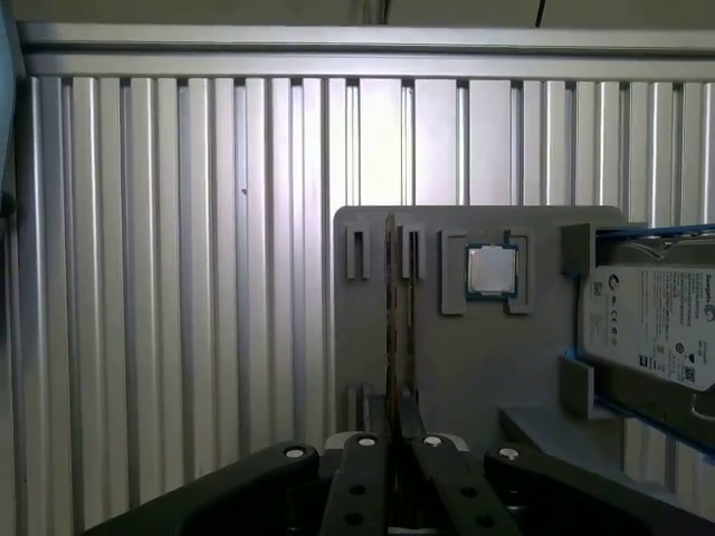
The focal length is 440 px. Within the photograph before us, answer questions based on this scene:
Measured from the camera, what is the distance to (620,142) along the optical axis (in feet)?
1.048

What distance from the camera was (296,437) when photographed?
1.035 feet

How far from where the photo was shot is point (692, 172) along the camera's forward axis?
1.044ft

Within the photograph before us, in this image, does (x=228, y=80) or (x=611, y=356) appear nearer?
(x=611, y=356)

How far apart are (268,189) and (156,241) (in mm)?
87

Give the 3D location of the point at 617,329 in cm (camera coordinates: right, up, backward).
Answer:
(15.7, -3.5, -26.6)

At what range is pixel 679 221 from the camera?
12.55 inches

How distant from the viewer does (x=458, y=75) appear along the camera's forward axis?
12.28 inches

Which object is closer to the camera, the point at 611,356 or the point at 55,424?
the point at 611,356

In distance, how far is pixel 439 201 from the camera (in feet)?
1.025

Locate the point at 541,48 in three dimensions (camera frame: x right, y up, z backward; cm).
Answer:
(13.1, 16.0, -31.2)

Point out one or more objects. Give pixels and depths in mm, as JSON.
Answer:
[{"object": "grey holder tray", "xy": [448, 370], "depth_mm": 312}]

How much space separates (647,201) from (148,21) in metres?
0.382

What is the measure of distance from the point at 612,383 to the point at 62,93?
414 mm

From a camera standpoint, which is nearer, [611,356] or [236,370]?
[611,356]

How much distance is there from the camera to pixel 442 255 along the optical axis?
297 millimetres

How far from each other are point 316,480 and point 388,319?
20.0 cm

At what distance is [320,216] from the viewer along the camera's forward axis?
1.020 feet
